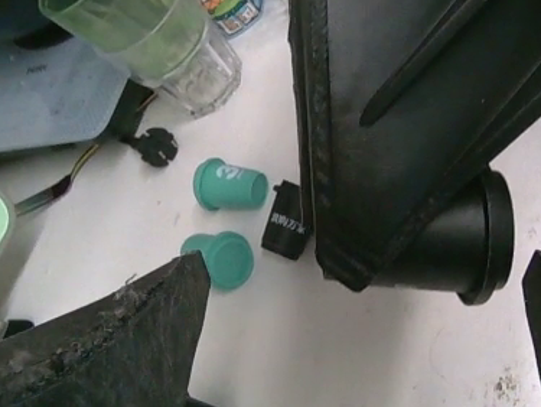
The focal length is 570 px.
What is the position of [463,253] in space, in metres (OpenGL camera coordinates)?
(0.042, -0.011, -0.118)

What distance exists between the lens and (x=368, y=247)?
11.4cm

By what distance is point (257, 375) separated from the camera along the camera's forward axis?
0.32m

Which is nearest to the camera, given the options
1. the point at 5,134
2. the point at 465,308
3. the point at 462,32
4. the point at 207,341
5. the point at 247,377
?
the point at 462,32

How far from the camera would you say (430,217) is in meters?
0.11

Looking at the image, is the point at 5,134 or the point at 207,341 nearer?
the point at 207,341

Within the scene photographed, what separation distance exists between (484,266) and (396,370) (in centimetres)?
17.8

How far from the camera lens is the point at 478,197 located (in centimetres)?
11.8

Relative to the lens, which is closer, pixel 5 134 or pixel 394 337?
pixel 394 337

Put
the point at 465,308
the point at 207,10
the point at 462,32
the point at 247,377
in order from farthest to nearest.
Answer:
the point at 207,10 → the point at 247,377 → the point at 465,308 → the point at 462,32

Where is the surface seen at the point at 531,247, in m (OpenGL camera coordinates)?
(0.132, -0.022, -0.272)

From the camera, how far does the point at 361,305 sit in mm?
310

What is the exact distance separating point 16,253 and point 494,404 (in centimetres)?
42.0

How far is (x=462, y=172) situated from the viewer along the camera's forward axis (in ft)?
0.35

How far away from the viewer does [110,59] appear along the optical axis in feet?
1.38

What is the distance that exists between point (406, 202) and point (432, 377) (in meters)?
0.19

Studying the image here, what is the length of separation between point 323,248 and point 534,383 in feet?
0.60

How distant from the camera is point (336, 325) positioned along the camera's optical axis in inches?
12.29

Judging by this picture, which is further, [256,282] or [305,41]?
[256,282]

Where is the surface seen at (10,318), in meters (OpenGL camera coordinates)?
(-0.206, -0.092, -0.476)

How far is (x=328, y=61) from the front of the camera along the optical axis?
0.10m

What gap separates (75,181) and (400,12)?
462 millimetres

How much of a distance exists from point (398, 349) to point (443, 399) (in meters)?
0.03
